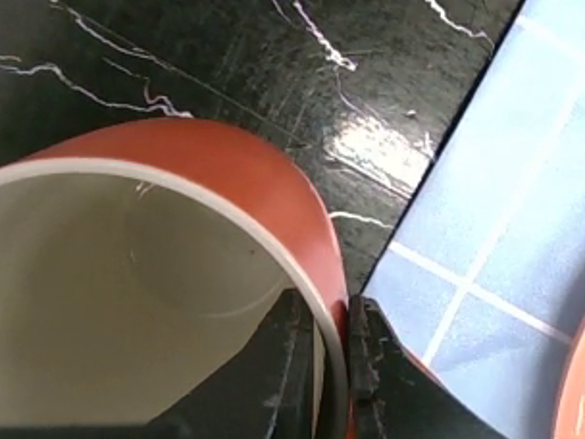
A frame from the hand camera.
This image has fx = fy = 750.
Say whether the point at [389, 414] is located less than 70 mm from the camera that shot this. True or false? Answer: False.
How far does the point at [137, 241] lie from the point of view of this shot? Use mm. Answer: 220
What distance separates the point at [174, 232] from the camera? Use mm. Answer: 222
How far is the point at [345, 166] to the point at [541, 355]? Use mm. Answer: 92
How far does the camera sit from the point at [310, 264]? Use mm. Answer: 132
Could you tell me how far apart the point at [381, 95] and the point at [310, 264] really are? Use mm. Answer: 117
